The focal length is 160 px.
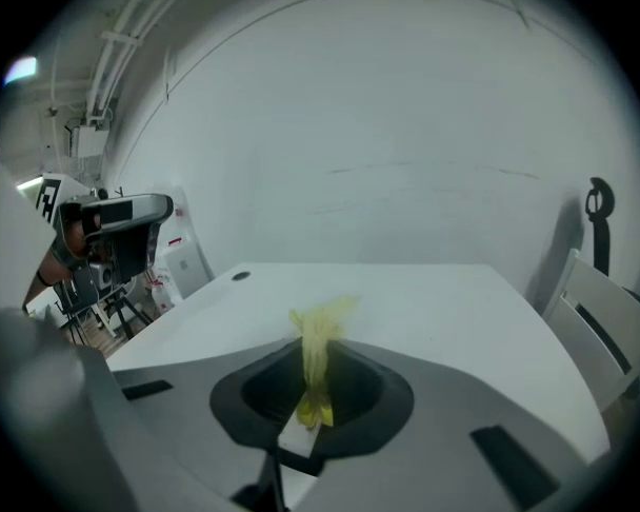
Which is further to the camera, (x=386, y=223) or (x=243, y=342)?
(x=386, y=223)

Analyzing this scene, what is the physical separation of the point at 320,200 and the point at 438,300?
0.602 metres

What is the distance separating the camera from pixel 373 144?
549 mm

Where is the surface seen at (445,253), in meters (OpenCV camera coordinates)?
(0.569, -0.013, 0.610)

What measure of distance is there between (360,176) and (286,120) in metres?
0.435

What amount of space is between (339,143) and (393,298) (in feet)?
2.059

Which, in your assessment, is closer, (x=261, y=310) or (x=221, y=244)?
(x=261, y=310)

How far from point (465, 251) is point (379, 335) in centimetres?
67.6

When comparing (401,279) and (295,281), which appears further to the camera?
(295,281)

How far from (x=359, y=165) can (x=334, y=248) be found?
38.8 cm

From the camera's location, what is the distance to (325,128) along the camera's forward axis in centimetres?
57.3

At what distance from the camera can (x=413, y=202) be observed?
1.926 ft

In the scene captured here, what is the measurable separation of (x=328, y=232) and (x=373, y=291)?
1.476 feet

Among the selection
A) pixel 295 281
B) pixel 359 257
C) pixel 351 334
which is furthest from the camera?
pixel 359 257

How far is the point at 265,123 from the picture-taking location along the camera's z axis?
62.6 cm

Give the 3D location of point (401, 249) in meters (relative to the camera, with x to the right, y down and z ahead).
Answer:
(0.368, -0.031, 0.672)

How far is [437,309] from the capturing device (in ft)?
0.862

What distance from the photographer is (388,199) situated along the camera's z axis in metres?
0.614

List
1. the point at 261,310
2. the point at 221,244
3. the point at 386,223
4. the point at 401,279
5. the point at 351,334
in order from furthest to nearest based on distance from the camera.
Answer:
the point at 221,244, the point at 386,223, the point at 401,279, the point at 261,310, the point at 351,334

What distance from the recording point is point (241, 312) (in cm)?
34.4

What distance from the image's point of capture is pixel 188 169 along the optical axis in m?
0.865

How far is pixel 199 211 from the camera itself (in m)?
0.973

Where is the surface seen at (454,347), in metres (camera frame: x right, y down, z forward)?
(0.208, 0.141, 0.182)
